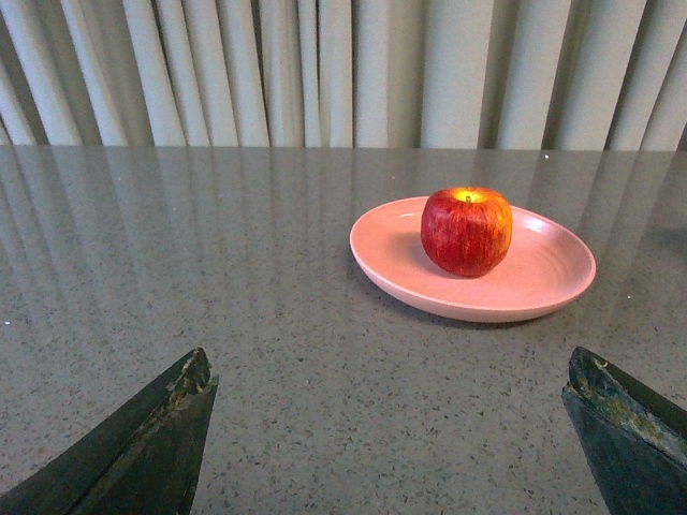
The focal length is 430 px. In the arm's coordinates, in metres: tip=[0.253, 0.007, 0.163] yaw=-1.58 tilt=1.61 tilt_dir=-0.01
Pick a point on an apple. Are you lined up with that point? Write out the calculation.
Apple: at (466, 225)
Going straight down, the gripper lands: below the picture
Gap right in the picture ~ 0.082 m
Gap up in the picture ~ 0.209 m
Picture right, in the arm's axes = (cos(yaw), sin(yaw)) = (cos(-1.58), sin(-1.58)) = (-0.009, -1.000)
Picture up, in the arm's axes = (-sin(yaw), cos(yaw)) = (1.000, -0.009)
Move = gap right * picture right + gap up * picture up = 0.082 * (-0.009, -1.000) + 0.209 * (1.000, -0.009) = (0.208, -0.084) m
Goal = tip + move = (0.253, 0.007) + (0.208, -0.084) = (0.461, -0.077) m
Distance to move = sqrt(0.208**2 + (-0.084)**2) = 0.224 m
Lined up (within 0.02 m)? 0.224 >= 0.02, so no
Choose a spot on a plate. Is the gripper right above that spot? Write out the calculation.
Plate: at (547, 268)
Going straight down, the gripper lands: below the picture
Gap right in the picture ~ 0.164 m
Gap up in the picture ~ 0.233 m
Picture right, in the arm's axes = (cos(yaw), sin(yaw)) = (cos(-1.58), sin(-1.58)) = (-0.009, -1.000)
Picture up, in the arm's axes = (-sin(yaw), cos(yaw)) = (1.000, -0.009)
Move = gap right * picture right + gap up * picture up = 0.164 * (-0.009, -1.000) + 0.233 * (1.000, -0.009) = (0.232, -0.166) m
Goal = tip + move = (0.253, 0.007) + (0.232, -0.166) = (0.485, -0.159) m
Distance to move = sqrt(0.232**2 + (-0.166)**2) = 0.285 m
Lined up (within 0.02 m)? 0.285 >= 0.02, so no
